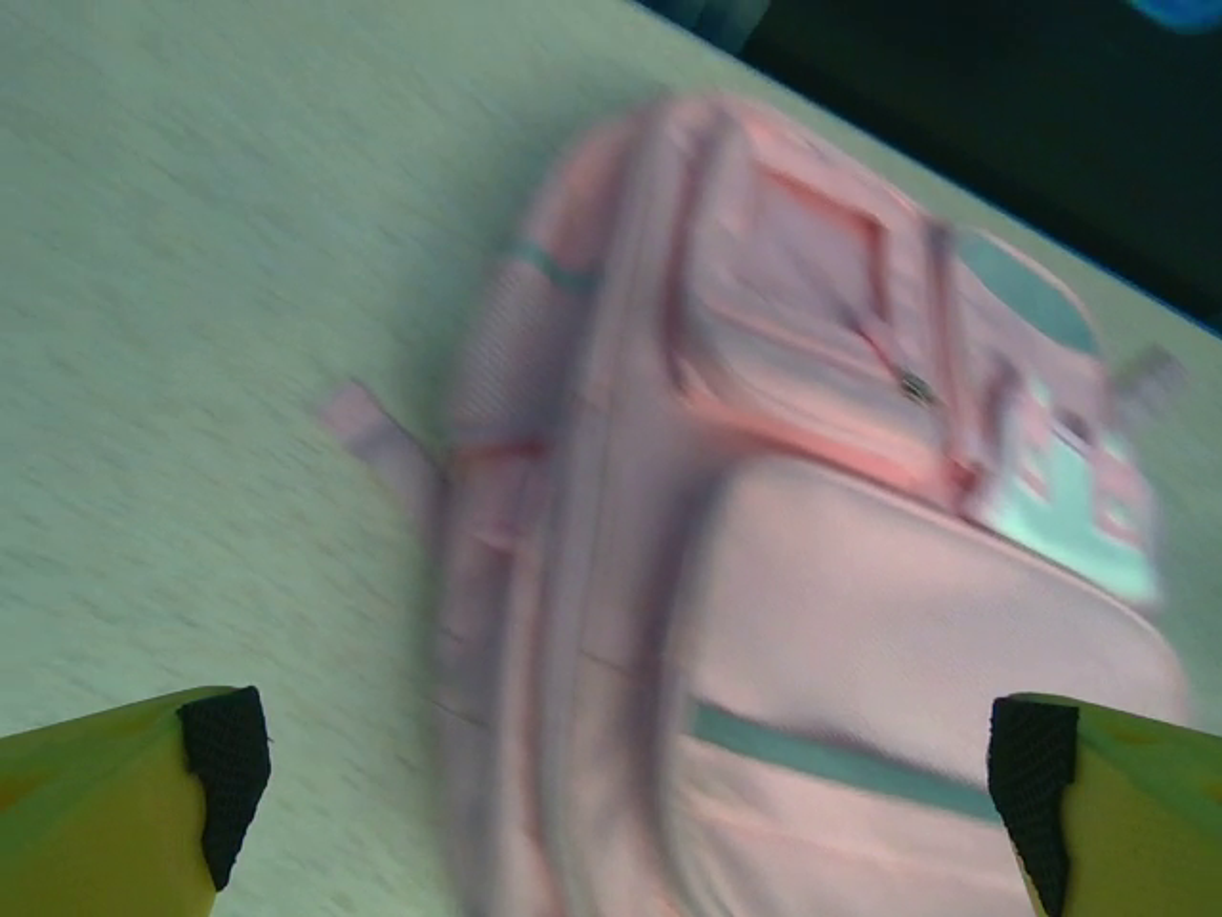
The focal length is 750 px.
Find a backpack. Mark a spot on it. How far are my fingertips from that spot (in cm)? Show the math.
Where the fingertips would meet: pixel (621, 730), depth ≈ 9.3 cm
Backpack: pixel (787, 495), depth ≈ 24.4 cm
Forward = object depth - fingertip depth = 24.4 - 9.3 = 15.1 cm
Right of the fingertips ≈ 5.7 cm
Down from the fingertips ≈ -2.2 cm
Total distance = sqrt(forward^2 + right^2 + down^2) = sqrt(15.1^2 + 5.7^2 + (-2.2)^2) = 16.3 cm
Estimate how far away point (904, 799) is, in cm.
22.4
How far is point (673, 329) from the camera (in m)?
0.266
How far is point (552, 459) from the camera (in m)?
0.258
